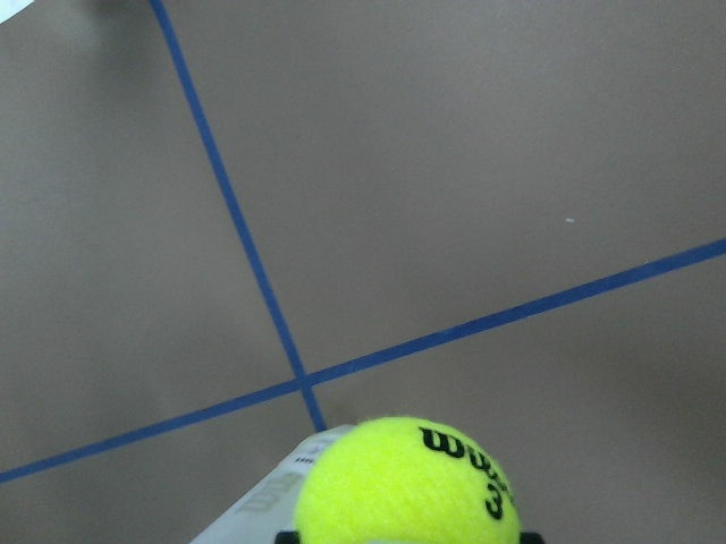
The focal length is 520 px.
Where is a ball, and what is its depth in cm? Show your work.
Pixel: (410, 481)
Edges: (306, 480), (507, 480)
Size in pixels = 507 - 306 = 201 px
True size ~ 5.4 cm
Depth = focal length * true size / size in pixels = 520 * 5.4 / 201 = 14.0 cm
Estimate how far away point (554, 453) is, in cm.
38.9
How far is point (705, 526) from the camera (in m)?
0.37
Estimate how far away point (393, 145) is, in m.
0.40
